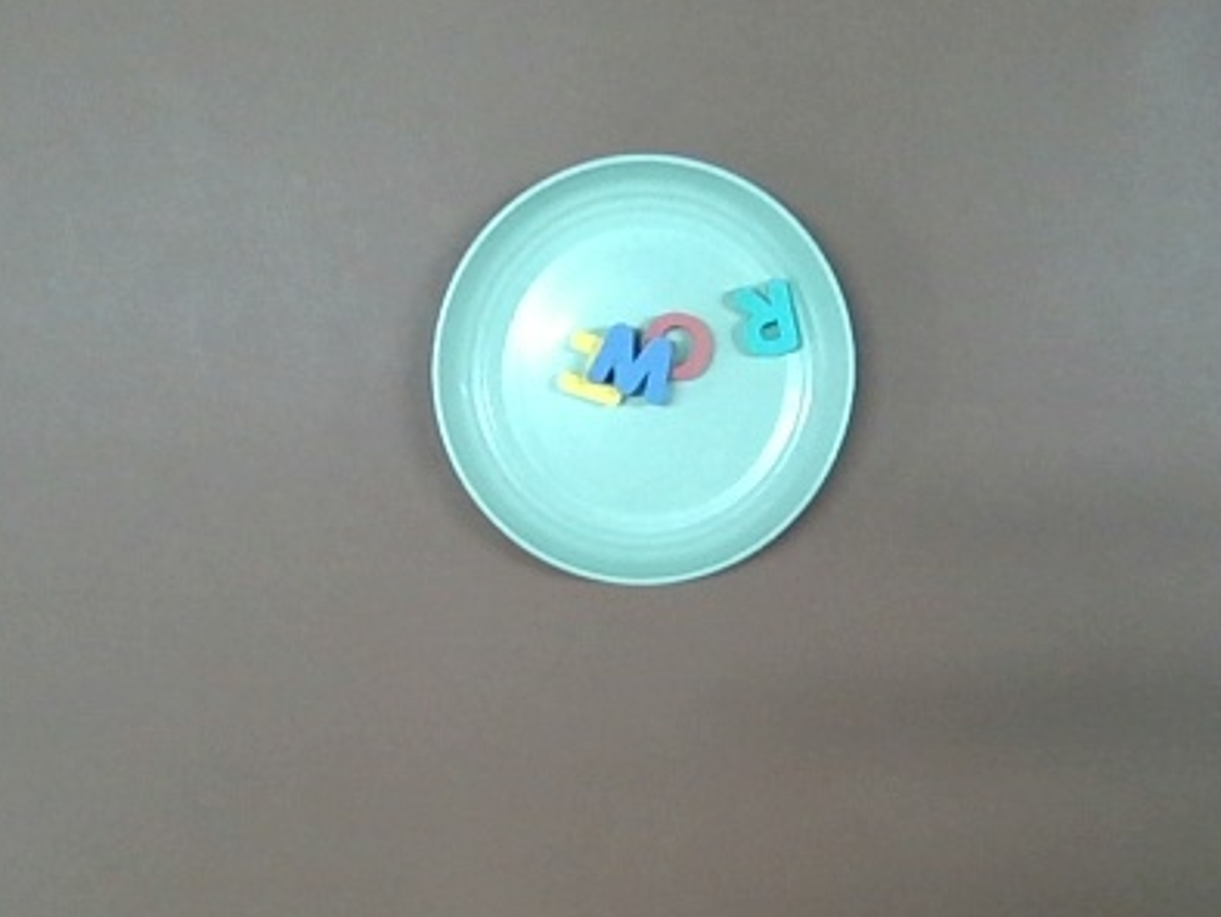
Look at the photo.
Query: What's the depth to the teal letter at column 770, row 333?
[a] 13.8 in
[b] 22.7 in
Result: [b] 22.7 in
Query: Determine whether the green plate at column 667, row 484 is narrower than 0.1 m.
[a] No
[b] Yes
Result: [a] No
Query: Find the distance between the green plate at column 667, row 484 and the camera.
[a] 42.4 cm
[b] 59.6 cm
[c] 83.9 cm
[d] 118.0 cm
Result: [b] 59.6 cm
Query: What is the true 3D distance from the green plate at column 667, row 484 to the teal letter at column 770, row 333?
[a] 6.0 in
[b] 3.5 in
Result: [b] 3.5 in
